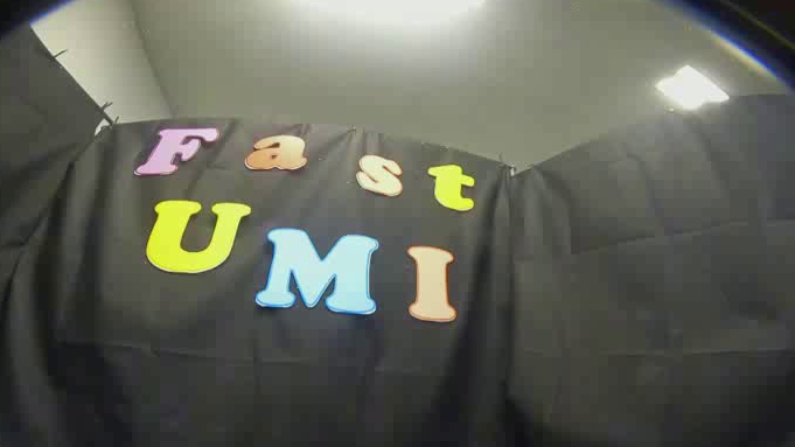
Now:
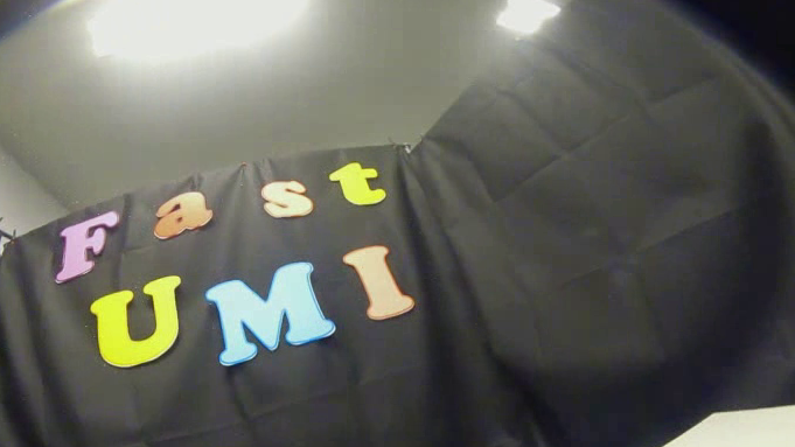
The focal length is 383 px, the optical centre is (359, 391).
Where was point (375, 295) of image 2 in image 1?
[423, 295]
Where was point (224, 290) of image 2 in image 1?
[287, 235]
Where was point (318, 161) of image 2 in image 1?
[424, 152]
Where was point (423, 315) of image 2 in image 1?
[458, 330]
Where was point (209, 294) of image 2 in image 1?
[271, 234]
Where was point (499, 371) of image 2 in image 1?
[504, 406]
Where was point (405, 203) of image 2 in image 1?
[488, 221]
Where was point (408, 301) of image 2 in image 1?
[450, 312]
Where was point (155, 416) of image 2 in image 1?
[170, 331]
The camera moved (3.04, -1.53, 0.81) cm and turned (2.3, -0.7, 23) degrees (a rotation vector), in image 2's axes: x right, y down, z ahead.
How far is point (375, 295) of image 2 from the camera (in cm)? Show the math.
Match in image 1: (423, 295)
Lens distortion: too large to triangulate
Estimated depth ≈ 121.0 cm
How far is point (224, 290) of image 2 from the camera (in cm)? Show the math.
Match in image 1: (287, 235)
Lens distortion: too large to triangulate
Estimated depth ≈ 112.2 cm
